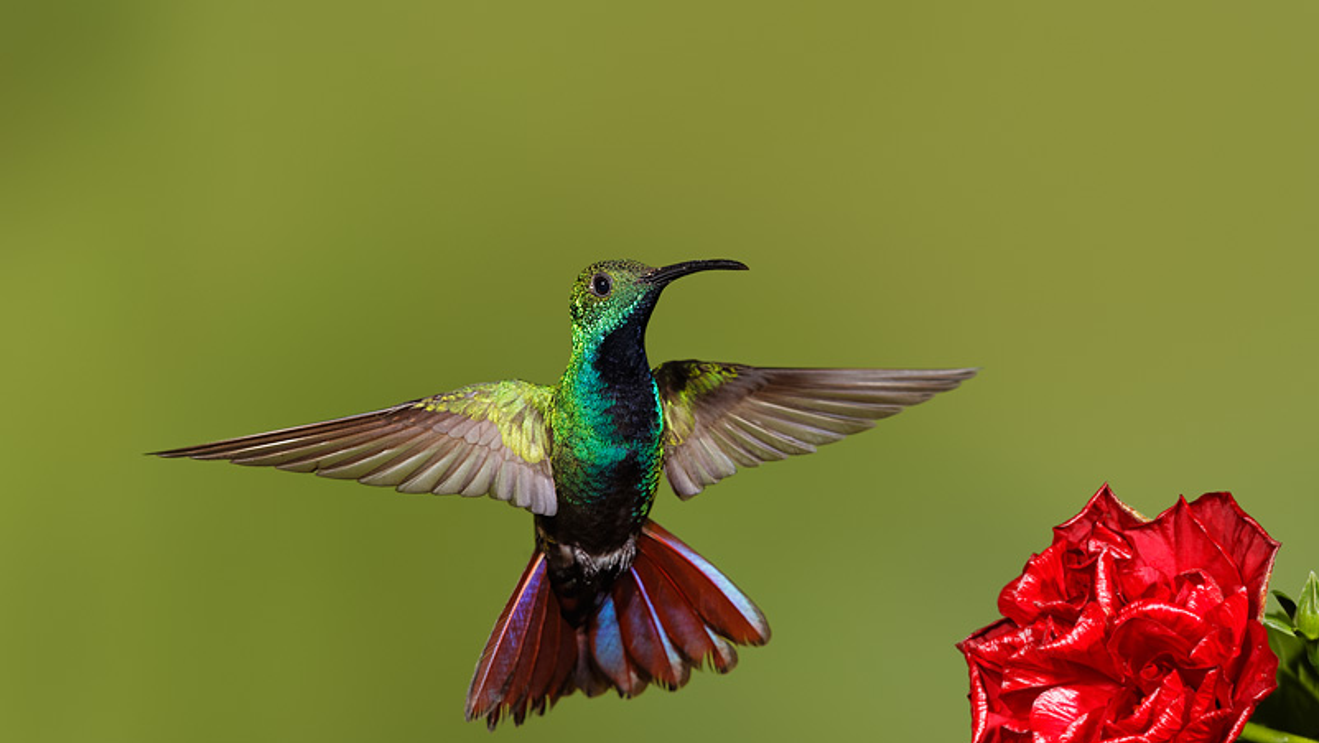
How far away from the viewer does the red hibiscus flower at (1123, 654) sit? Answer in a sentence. I'd say 31.5 centimeters.
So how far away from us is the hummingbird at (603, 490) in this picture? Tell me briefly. Estimated at 38.9 centimeters.
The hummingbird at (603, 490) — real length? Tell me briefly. Somewhere around 16.0 centimeters.
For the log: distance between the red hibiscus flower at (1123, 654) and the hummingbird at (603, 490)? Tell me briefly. About 11.6 centimeters.
